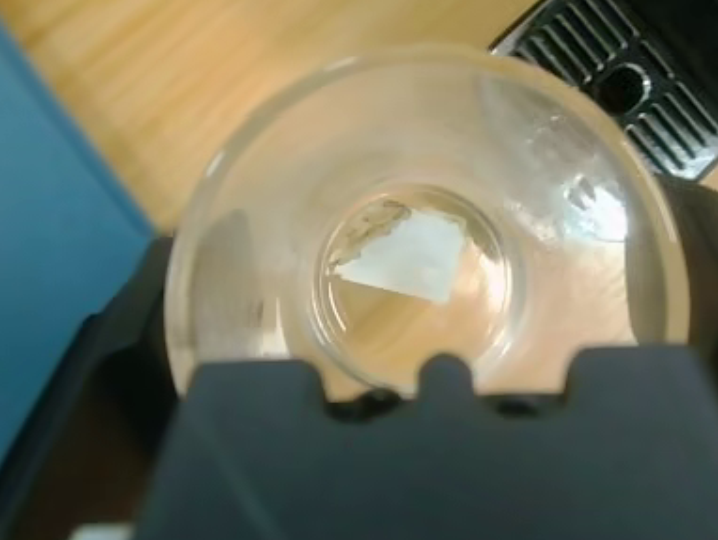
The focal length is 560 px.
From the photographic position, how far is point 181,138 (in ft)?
0.672

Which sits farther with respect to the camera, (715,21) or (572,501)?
(715,21)

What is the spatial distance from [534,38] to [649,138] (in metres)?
0.054

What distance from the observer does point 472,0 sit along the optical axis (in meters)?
0.206

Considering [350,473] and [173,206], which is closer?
[350,473]

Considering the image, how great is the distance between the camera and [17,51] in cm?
19.4

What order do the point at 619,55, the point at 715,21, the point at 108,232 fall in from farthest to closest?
the point at 108,232 > the point at 619,55 > the point at 715,21

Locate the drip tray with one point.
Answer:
[639, 76]

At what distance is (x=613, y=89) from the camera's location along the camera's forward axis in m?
0.184

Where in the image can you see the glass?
(423, 228)

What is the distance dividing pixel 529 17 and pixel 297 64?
0.277 feet

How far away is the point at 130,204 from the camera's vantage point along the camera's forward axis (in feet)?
0.646

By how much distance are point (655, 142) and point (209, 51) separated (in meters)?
0.162

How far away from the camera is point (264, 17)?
8.06 inches

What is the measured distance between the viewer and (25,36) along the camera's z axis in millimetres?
204

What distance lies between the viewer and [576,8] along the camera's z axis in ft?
0.598

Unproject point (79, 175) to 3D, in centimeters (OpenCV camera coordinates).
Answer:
(-9.5, -3.3, 20.3)

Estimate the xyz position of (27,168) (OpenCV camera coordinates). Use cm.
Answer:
(-11.2, -3.5, 20.3)

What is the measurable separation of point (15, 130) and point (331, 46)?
11.2 centimetres
